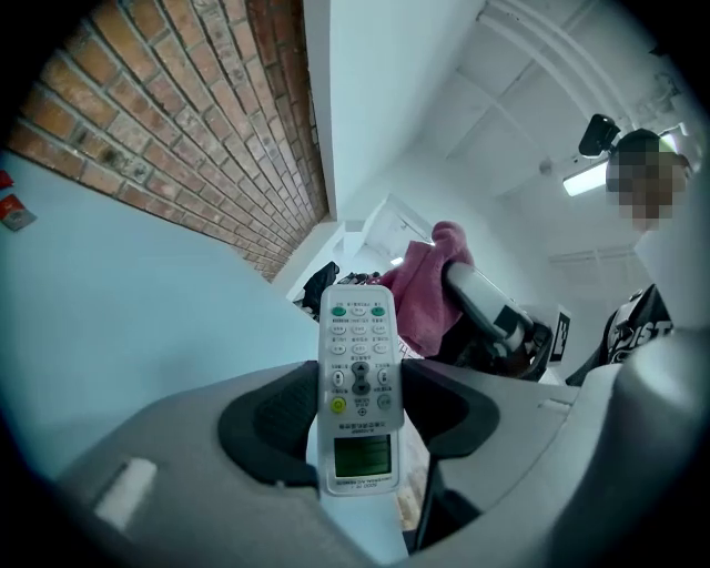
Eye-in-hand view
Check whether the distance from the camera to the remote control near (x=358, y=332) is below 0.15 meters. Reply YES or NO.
YES
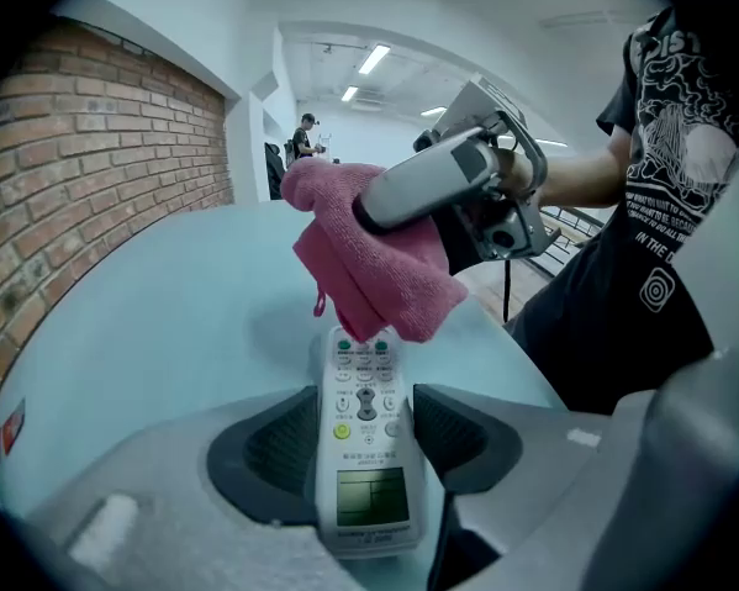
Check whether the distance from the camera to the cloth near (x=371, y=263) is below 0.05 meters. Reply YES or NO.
NO
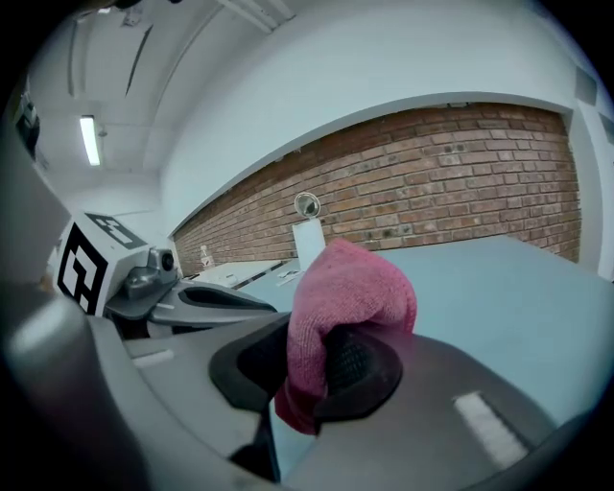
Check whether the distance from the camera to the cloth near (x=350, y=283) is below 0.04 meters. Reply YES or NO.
NO
